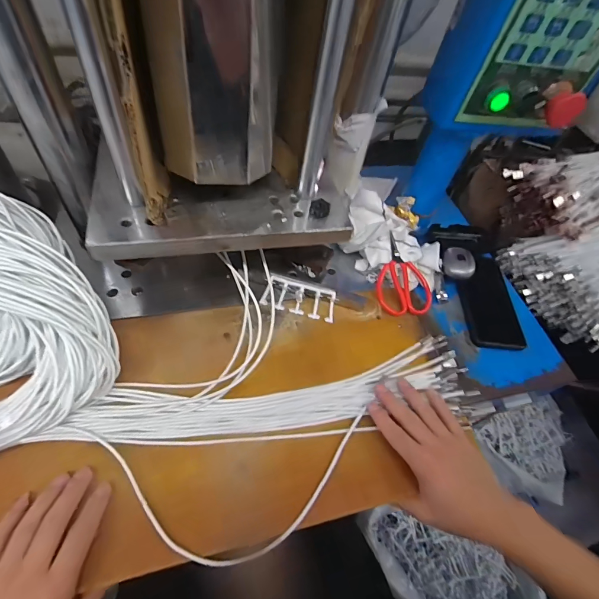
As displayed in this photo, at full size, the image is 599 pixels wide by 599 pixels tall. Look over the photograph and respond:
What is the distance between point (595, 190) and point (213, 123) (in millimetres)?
653

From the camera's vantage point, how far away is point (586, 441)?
1.099 metres

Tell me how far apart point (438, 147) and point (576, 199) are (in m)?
0.312

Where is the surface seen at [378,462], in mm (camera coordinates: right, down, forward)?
(86, 178, 380)

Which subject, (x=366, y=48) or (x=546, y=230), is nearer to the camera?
(x=366, y=48)

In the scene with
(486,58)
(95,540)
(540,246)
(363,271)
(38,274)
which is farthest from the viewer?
(540,246)

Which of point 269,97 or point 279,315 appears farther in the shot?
point 279,315

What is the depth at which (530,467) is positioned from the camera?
74.1cm

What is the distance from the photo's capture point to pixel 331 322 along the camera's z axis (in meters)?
0.464

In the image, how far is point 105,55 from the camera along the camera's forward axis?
0.266 metres

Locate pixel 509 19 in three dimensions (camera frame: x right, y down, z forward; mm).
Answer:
(203, -270, 335)

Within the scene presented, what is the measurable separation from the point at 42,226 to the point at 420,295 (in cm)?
48.2

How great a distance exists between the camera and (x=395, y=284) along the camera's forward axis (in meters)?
0.500

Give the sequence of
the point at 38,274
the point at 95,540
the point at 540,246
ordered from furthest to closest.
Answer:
the point at 540,246 > the point at 38,274 > the point at 95,540

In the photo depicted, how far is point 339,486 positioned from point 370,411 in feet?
0.290

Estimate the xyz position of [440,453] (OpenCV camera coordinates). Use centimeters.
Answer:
(14.6, 15.9, 35.8)

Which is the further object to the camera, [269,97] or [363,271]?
[363,271]

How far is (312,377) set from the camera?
0.424 meters

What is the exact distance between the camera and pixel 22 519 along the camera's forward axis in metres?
0.293

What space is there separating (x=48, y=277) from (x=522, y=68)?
1.771 feet

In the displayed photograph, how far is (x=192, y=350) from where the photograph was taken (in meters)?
0.417

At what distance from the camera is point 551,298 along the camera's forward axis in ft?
1.936
